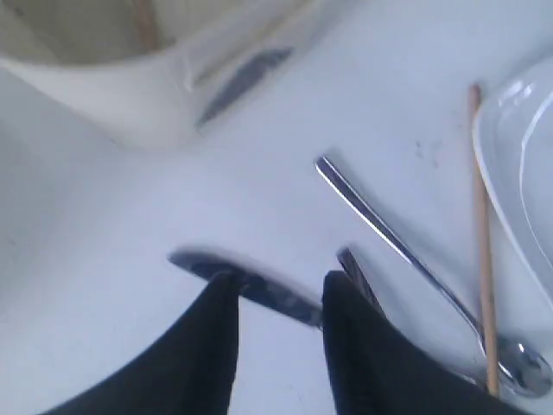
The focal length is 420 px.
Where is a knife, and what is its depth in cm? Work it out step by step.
Location: (268, 291)
Edge pixels: (243, 296), (254, 271)
Size in the image = sqrt((254 - 243)**2 + (296 - 271)**2) = 27 px
Real size ~ 1.6 cm
Depth = focal length * real size / size in the image = 420 * 1.6 / 27 = 24.9 cm
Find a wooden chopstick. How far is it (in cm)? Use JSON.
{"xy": [475, 94], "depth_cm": 29.3}
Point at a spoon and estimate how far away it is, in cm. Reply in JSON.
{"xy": [527, 373], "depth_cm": 24.2}
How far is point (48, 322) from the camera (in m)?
0.242
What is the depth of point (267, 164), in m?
0.274
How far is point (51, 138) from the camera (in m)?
0.265
